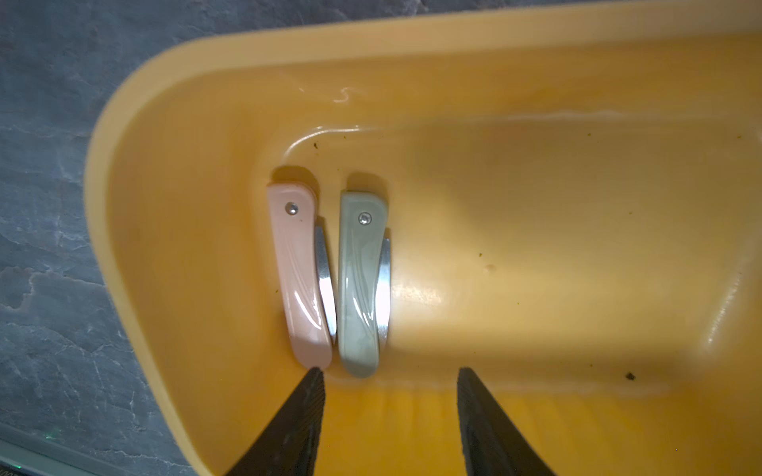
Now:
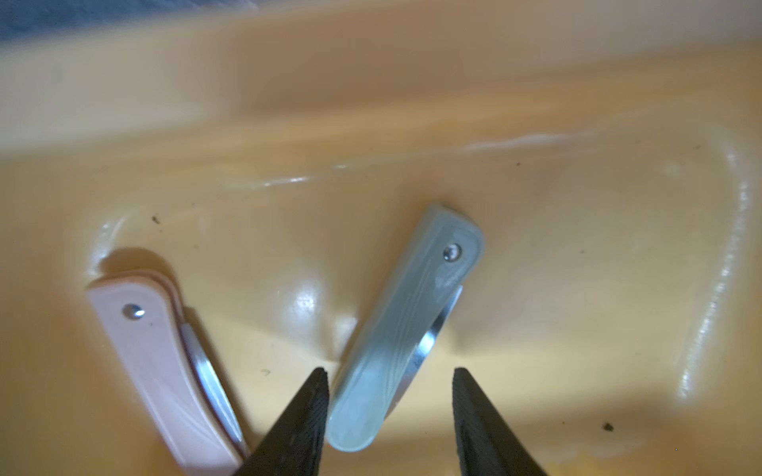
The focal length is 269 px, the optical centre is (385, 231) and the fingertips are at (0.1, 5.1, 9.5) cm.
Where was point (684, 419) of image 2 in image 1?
[701, 375]
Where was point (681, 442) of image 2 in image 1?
[695, 394]
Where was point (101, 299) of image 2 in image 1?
[274, 195]
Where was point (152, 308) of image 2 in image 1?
[304, 209]
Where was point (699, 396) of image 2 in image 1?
[715, 358]
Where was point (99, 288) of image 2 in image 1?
[275, 187]
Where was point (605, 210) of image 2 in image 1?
[654, 182]
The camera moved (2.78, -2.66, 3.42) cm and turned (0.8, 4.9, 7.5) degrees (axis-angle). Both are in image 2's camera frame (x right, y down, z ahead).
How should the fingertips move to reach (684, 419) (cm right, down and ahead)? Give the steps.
In image 1: (701, 375)
Lens distortion: small
Without the rotation = (701, 375) rotated by (-0.8, -4.9, -7.5) degrees = (667, 329)
Disparity in y = 329 − 419 = -90 px
Pixels from centre = 329 − 231 = 98 px
Depth = (focal length × move down − pixels from centre × move ahead) ÷ disparity = (269 × (-2.66) − 98 × 3.42) ÷ (-90) = (-715.54 − 335.16) ÷ (-90) = -1050.7 ÷ (-90) = 11.7 cm
Right of the camera ≈ 13.0 cm
Down from the camera ≈ 7.7 cm
Offset = (right, down, depth) − fingertips = (13.0, 7.7, 11.7) − (0.1, 5.1, 9.5) = (12.9, 2.6, 2.2) cm
Between the fingers? no
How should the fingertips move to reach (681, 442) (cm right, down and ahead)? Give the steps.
In image 1: (695, 394)
Lens distortion: small
Without the rotation = (695, 394) rotated by (-0.8, -4.9, -7.5) degrees = (665, 347)
Disparity in y = 347 − 442 = -95 px
Pixels from centre = 347 − 231 = 116 px
Depth = (focal length × move down − pixels from centre × move ahead) ÷ disparity = (269 × (-2.66) − 116 × 3.42) ÷ (-95) = (-715.54 − 396.72) ÷ (-95) = -1112.26 ÷ (-95) = 11.7 cm
Right of the camera ≈ 12.9 cm
Down from the camera ≈ 8.7 cm
Offset = (right, down, depth) − fingertips = (12.9, 8.7, 11.7) − (0.1, 5.1, 9.5) = (12.8, 3.6, 2.2) cm
Between the fingers? no
